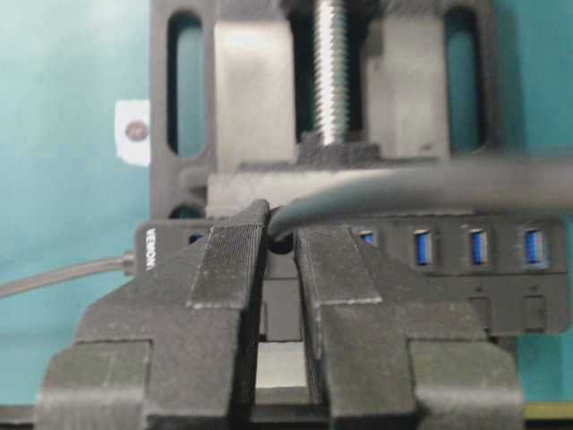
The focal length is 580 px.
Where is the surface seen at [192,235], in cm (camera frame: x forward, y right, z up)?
(21.2, -3.3, -0.5)

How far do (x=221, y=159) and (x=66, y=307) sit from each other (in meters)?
0.099

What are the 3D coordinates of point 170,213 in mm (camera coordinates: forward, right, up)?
(255, -49, 4)

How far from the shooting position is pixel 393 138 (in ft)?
0.795

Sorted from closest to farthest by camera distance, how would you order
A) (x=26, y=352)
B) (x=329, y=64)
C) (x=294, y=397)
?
(x=294, y=397) → (x=329, y=64) → (x=26, y=352)

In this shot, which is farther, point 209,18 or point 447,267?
point 209,18

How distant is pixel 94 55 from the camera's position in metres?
0.272

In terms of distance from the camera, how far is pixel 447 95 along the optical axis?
246 millimetres

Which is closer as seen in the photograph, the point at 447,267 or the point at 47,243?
the point at 447,267

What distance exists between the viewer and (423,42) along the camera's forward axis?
24.6cm

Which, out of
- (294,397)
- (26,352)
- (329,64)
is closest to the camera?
(294,397)

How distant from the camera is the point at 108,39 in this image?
0.894ft

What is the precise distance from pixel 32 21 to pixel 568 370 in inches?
11.68

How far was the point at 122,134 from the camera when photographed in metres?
0.268

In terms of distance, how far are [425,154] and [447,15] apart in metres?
0.077

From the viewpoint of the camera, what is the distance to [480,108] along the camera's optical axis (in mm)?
271

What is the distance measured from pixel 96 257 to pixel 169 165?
0.178 feet

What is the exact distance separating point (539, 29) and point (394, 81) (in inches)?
3.52

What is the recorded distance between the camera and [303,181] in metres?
0.216

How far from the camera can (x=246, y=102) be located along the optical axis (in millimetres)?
243

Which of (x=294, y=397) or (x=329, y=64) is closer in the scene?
(x=294, y=397)

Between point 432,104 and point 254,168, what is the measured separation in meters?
0.083

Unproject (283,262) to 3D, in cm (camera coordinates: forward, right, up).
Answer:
(21.1, 0.0, -1.5)
